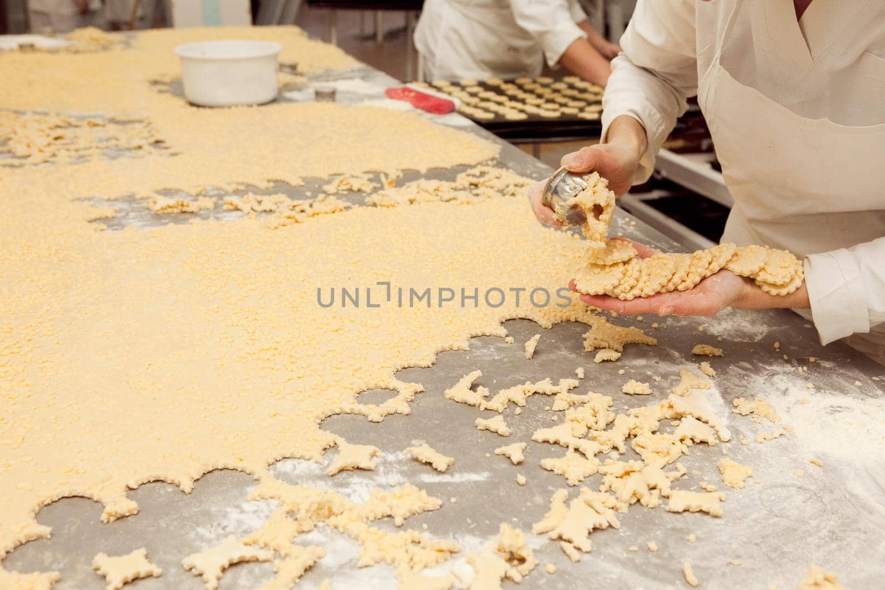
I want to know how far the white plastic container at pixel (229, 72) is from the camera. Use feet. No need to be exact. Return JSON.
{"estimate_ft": 7}

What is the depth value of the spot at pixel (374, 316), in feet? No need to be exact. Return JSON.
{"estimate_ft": 4}

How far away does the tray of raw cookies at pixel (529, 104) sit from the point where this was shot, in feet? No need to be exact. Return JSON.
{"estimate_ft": 8}

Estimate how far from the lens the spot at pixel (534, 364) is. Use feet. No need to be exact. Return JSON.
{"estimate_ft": 4}

